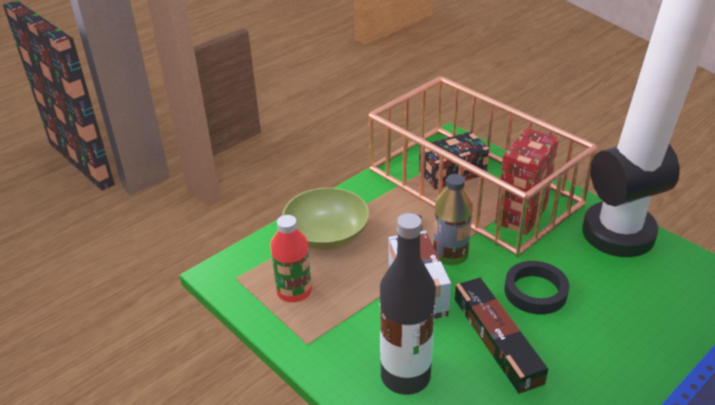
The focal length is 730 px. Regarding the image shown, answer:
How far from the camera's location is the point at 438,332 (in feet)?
3.856

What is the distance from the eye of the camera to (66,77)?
273.4cm

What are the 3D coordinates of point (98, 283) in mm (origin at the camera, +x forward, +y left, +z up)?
(2621, 927, -288)

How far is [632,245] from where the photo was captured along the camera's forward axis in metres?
1.279

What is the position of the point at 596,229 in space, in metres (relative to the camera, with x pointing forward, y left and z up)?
(1.311, -0.428, -0.047)

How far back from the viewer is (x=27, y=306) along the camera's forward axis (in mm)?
2537

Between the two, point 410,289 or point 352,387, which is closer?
point 410,289

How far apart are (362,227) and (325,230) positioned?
94 mm

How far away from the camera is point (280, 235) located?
116.6cm

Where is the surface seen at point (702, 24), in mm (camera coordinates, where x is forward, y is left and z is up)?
(1030, -486, 251)

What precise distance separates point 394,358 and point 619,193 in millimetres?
490

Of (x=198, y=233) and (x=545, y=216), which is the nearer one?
(x=545, y=216)

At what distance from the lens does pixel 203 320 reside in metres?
2.466

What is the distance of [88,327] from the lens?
2.452 meters

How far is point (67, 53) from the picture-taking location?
8.801 ft

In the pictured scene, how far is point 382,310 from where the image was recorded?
39.56 inches

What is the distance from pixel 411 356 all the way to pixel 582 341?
0.996ft

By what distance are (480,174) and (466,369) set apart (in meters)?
0.347

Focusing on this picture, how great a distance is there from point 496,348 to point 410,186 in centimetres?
44.4

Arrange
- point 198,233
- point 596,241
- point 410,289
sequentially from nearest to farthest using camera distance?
1. point 410,289
2. point 596,241
3. point 198,233

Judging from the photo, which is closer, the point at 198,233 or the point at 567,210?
the point at 567,210

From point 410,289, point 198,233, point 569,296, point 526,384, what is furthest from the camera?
point 198,233

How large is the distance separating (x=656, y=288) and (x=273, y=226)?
2.264 ft
